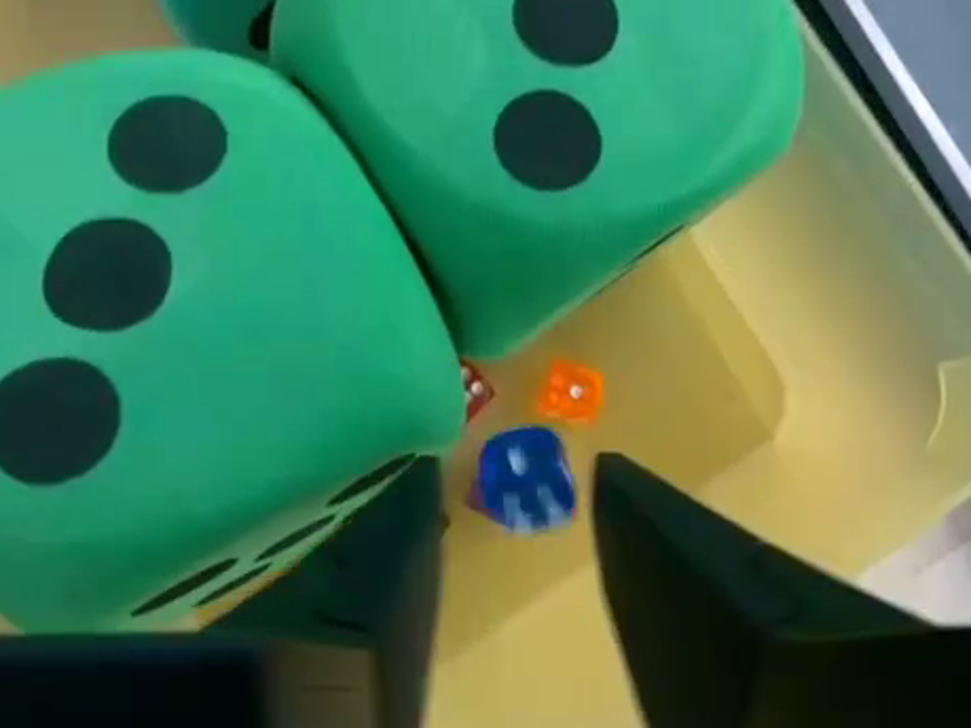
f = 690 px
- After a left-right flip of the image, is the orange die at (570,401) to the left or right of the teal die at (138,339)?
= left
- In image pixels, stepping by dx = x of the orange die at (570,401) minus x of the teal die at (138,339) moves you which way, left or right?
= right
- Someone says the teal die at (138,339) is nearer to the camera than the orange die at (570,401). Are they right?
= yes
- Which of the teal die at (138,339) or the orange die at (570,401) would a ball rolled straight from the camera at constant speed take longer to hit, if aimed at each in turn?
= the orange die
